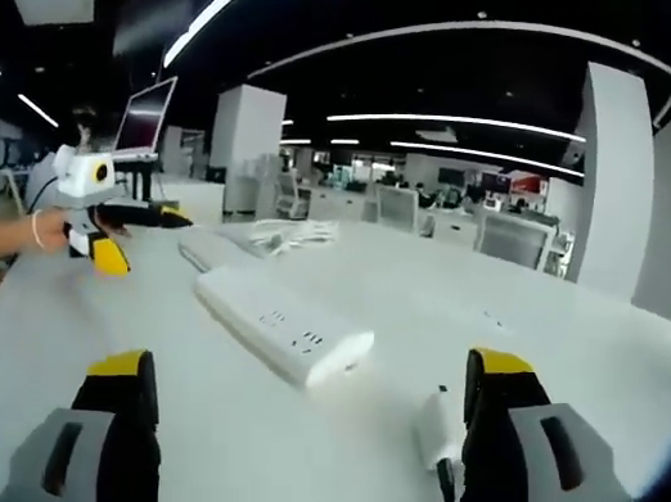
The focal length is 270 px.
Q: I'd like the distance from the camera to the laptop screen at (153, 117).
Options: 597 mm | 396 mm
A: 597 mm
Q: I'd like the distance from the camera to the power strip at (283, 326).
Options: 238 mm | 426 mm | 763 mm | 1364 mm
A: 238 mm
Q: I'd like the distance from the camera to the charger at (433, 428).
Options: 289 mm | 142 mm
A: 142 mm
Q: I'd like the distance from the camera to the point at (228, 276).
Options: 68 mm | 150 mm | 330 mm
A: 330 mm
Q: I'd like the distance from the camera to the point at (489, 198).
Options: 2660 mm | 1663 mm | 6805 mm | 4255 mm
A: 4255 mm
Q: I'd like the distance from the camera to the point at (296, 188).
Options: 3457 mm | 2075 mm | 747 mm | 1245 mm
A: 3457 mm
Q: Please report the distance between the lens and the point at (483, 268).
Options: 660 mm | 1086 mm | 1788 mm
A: 660 mm
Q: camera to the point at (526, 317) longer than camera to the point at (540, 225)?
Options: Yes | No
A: No
